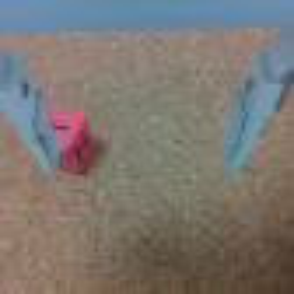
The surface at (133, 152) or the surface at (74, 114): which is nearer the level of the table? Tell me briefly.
It's the surface at (133, 152).
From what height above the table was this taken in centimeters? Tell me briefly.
The camera is at 25.1 cm.
